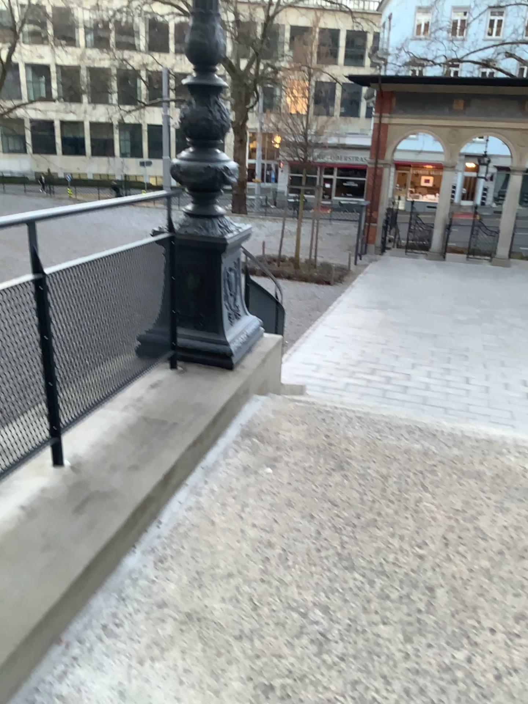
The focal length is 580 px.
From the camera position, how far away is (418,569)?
2133 mm

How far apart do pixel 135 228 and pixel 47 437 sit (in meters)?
1.10

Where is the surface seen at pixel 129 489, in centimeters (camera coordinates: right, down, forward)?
(-52, 57, 226)

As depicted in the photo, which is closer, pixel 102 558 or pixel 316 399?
pixel 102 558

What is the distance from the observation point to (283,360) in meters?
4.23

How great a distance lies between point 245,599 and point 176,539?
0.41 metres

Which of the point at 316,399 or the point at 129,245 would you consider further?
the point at 316,399

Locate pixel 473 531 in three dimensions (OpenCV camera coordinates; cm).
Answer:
(85, 76, 236)

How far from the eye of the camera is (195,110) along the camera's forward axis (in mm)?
3146

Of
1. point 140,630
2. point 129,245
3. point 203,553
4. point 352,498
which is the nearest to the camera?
point 140,630

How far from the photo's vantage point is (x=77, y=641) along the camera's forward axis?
1775mm

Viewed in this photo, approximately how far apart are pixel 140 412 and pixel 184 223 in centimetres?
113

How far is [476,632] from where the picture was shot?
187 centimetres

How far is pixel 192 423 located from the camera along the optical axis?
9.13 ft

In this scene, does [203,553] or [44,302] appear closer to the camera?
[44,302]

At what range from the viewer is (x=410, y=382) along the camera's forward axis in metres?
3.97

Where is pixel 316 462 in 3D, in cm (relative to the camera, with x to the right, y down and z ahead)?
(26, 57, 281)

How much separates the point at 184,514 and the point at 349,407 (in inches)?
55.4

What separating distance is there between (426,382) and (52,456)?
2.63m

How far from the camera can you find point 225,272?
3.53 meters

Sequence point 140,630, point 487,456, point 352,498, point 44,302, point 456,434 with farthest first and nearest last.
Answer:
1. point 456,434
2. point 487,456
3. point 352,498
4. point 44,302
5. point 140,630

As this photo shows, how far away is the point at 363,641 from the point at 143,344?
185 centimetres

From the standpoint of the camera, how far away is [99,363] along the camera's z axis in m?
2.62
